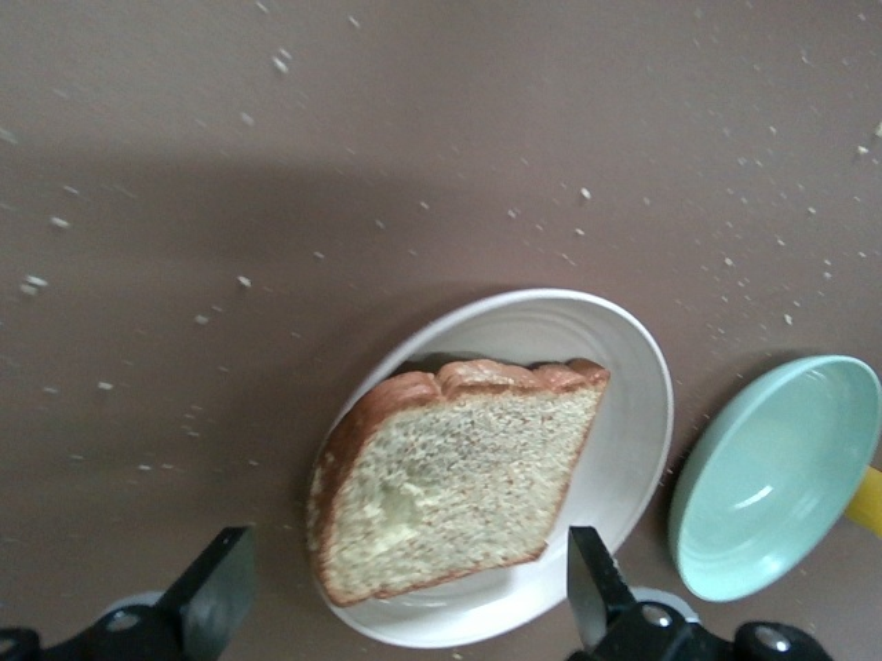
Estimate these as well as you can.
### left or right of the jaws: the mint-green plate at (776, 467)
right

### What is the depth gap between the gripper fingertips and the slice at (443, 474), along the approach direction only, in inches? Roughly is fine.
2

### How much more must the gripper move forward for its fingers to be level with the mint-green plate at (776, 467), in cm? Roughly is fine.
24

